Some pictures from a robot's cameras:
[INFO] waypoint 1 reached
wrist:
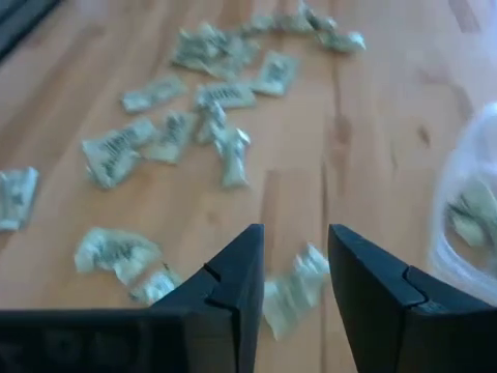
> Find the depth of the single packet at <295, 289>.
19.7 cm
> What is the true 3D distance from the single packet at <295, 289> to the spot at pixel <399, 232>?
8.2 cm
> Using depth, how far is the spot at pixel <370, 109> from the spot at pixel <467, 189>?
10.6 cm
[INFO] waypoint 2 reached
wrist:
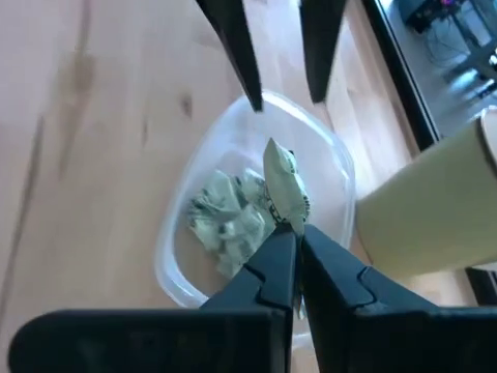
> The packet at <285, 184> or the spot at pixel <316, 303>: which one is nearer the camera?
The spot at pixel <316, 303>
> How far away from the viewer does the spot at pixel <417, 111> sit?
38.7 cm
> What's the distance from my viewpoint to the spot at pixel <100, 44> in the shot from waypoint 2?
23.2 cm
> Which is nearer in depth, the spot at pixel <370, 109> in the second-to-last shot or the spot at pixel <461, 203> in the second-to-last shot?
The spot at pixel <461, 203> in the second-to-last shot
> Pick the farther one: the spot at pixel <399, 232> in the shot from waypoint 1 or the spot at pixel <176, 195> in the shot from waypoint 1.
The spot at pixel <176, 195> in the shot from waypoint 1
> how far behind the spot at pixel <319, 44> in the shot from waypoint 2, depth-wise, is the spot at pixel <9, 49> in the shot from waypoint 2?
5.3 cm
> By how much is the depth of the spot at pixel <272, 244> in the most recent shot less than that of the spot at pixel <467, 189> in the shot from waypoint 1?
14.4 cm
